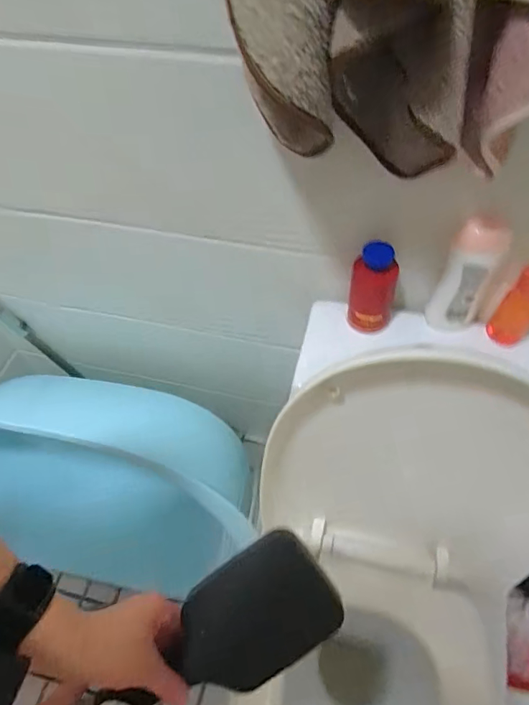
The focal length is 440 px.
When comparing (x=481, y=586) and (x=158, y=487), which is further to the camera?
(x=158, y=487)

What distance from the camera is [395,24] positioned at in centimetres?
25.6

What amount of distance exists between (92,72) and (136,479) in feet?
2.820

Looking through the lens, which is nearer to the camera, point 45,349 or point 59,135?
point 59,135

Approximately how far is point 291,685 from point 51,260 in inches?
34.70

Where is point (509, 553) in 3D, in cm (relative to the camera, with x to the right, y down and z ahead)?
(32.1, 26.4, 56.7)

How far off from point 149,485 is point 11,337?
561mm

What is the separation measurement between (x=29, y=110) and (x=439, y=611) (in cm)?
85.5

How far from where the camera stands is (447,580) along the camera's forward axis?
62.1cm

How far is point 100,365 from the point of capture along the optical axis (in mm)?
1090

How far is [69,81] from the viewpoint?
49.3 centimetres

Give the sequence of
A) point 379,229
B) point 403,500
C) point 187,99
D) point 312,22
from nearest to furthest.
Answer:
point 312,22 < point 187,99 < point 379,229 < point 403,500

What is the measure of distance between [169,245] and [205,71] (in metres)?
0.278

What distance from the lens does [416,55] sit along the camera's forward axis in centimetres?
28.0

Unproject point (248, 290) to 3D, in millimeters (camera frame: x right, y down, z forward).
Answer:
(-25, -101, 712)

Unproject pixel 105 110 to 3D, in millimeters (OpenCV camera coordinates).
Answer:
(-187, -285, 519)

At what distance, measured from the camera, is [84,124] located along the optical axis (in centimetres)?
54.2

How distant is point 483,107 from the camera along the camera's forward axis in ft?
1.092

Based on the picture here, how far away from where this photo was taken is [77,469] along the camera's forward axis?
1.062 meters

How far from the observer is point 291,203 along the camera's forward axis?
1.833 feet

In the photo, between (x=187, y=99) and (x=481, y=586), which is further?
(x=481, y=586)

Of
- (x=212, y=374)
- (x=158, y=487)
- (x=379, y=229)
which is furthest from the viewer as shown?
(x=158, y=487)

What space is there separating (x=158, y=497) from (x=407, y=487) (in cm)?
65.0
